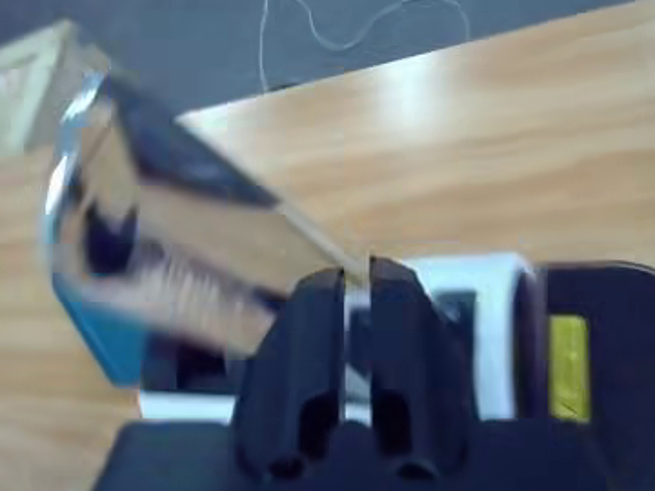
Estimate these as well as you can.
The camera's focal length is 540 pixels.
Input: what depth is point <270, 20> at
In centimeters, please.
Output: 203.8 cm
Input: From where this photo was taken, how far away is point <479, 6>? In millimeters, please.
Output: 1596 mm
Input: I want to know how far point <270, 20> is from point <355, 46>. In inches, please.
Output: 16.9 in
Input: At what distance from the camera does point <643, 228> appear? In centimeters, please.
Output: 39.4 cm
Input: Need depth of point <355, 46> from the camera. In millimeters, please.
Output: 1776 mm
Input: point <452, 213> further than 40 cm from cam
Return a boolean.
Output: True
